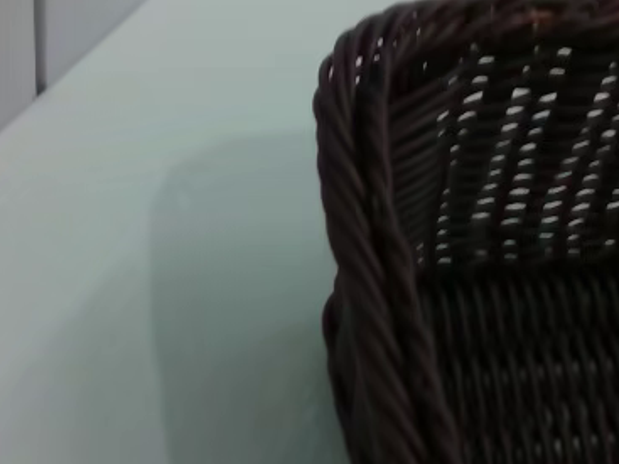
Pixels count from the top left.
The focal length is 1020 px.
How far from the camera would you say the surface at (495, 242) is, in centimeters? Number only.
33.8
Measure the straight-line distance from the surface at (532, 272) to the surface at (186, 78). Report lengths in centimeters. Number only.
14.2
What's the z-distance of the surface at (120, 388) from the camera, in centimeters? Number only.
30.9
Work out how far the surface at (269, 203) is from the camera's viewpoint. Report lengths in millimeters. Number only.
357
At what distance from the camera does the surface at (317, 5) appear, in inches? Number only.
16.4
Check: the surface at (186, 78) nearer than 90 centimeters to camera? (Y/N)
Y
